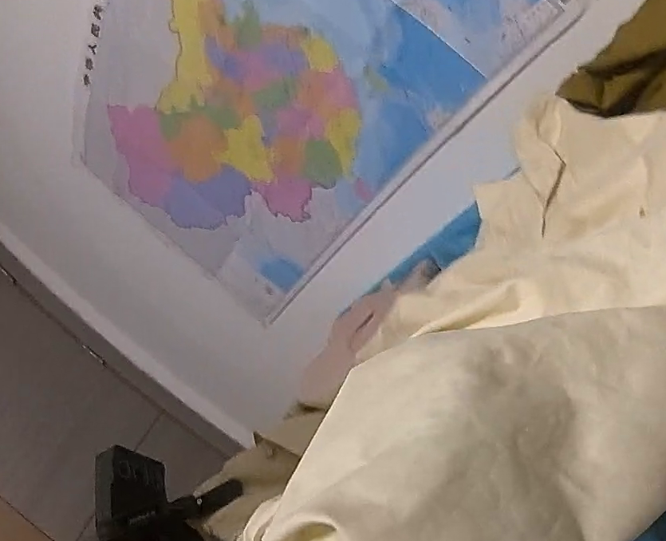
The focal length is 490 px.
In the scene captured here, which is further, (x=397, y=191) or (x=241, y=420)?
(x=241, y=420)

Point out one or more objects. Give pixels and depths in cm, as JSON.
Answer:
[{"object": "large map", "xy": [260, 93], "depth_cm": 69.4}]

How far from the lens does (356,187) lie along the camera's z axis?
741 mm

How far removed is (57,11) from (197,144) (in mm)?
418

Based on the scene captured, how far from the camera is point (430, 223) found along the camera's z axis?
72.5 cm

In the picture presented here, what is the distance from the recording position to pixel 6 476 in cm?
119.9

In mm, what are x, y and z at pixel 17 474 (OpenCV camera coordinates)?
(-1023, 593, 1219)

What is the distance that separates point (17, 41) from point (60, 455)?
1197mm

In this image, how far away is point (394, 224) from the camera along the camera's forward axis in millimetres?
759

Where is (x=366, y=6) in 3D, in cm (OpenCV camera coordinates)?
(3.3, -32.5, 53.8)

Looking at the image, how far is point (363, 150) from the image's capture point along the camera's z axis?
2.258ft

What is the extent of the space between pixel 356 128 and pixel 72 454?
133.9cm

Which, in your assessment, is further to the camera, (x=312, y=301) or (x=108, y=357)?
(x=108, y=357)

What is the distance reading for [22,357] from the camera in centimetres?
137.8

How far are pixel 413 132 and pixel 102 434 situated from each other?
135.8 centimetres

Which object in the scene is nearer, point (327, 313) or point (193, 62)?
point (193, 62)

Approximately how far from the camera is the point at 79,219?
1.179 m

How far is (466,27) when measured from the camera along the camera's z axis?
504 mm
